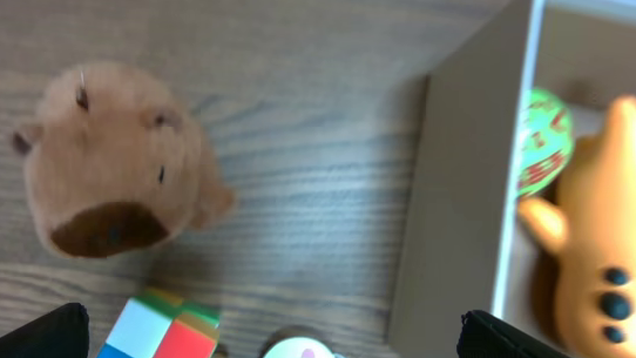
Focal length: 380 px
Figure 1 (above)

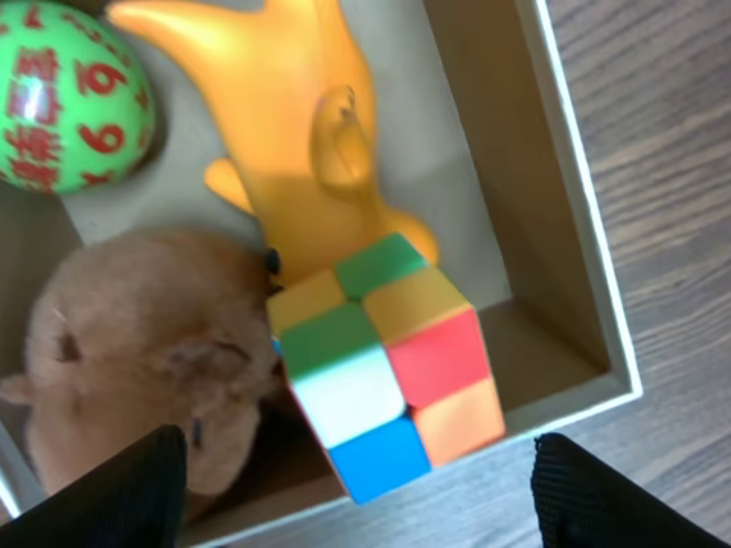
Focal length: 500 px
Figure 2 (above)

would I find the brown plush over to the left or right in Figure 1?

left

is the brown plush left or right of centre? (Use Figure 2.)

left

